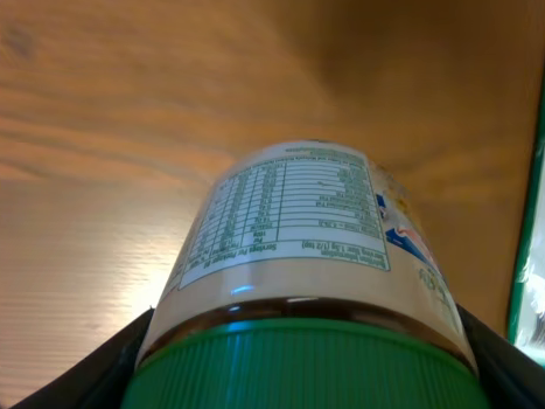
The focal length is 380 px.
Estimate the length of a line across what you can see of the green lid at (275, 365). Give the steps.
Physical size ≈ 5.1 cm
Opposite edges: (144, 365), (462, 365)
Size in pixels = 462 - 144 = 318 px
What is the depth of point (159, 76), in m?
0.240
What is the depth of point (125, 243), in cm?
26.0
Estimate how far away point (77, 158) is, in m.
0.246
